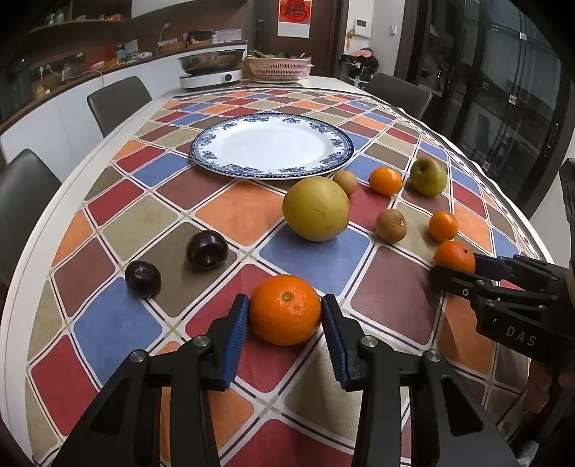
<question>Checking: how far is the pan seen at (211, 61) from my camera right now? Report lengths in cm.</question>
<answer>Approximately 54 cm.</answer>
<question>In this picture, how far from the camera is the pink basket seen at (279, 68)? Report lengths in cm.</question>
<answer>Approximately 59 cm.</answer>
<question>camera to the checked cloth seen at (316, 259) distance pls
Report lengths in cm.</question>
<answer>Approximately 16 cm.</answer>
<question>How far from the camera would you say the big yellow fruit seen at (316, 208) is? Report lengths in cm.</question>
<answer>Approximately 14 cm.</answer>
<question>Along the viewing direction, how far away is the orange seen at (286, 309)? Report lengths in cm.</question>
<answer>Approximately 10 cm.</answer>
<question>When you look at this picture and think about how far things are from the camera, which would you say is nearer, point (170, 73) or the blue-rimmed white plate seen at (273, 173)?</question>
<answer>The blue-rimmed white plate seen at (273, 173).</answer>
